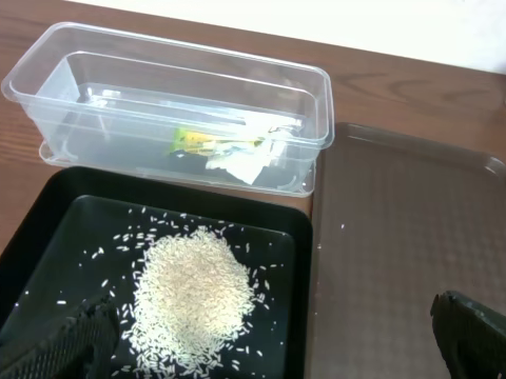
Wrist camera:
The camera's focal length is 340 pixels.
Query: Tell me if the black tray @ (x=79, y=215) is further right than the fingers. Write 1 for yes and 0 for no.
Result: 0
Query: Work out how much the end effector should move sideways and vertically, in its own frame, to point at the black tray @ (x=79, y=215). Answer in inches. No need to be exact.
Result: left by 8 in, then down by 4 in
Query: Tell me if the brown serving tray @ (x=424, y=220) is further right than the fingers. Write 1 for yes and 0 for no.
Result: 1
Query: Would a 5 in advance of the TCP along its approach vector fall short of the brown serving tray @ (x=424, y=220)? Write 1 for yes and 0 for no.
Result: 1
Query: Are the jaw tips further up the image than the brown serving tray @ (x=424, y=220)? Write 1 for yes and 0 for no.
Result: 0
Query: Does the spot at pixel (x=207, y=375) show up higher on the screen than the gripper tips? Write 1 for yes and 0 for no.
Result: 0
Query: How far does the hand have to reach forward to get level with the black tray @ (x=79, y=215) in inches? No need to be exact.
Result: 9 in
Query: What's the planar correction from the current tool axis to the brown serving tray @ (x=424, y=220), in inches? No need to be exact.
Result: right by 7 in, then down by 6 in
